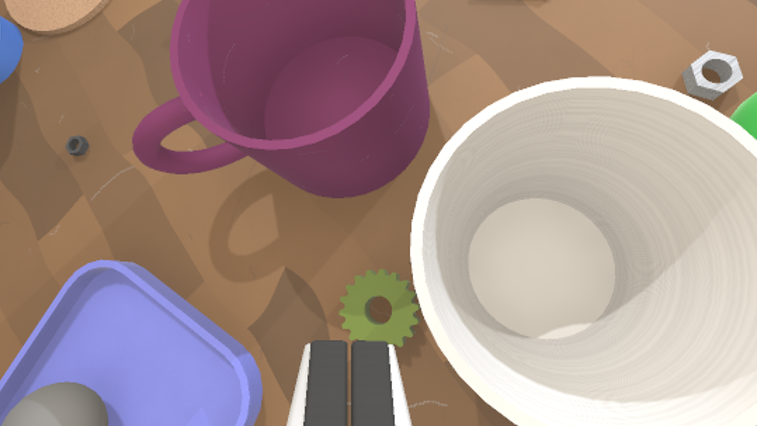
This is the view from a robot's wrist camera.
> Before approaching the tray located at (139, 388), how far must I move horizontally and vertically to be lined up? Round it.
left by 10 cm, down by 10 cm
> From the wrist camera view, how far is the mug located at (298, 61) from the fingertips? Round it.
about 17 cm
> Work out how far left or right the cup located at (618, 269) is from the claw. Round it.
right by 10 cm
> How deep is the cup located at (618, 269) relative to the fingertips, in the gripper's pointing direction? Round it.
about 7 cm
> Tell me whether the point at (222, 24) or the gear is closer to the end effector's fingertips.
the gear
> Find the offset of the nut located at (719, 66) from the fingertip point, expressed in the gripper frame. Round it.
right by 15 cm, up by 3 cm, forward by 12 cm
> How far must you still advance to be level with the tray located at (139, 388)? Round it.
about 7 cm
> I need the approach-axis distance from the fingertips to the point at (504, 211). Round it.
about 9 cm
